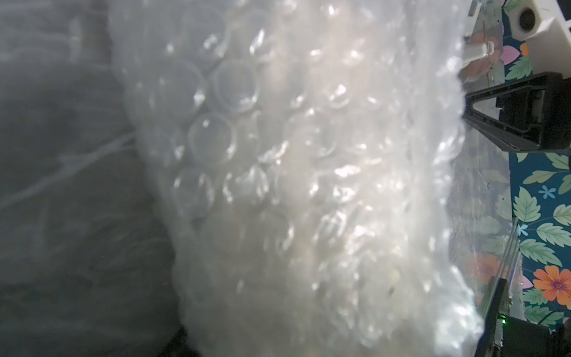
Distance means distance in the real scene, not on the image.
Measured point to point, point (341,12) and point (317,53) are 1 cm apart.
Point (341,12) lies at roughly 5 cm from the camera.
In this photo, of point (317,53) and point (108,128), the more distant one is point (108,128).
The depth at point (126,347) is 9 cm.
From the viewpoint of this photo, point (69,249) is 8 cm away.
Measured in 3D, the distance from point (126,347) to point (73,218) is 4 cm.
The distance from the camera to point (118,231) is 8 cm.
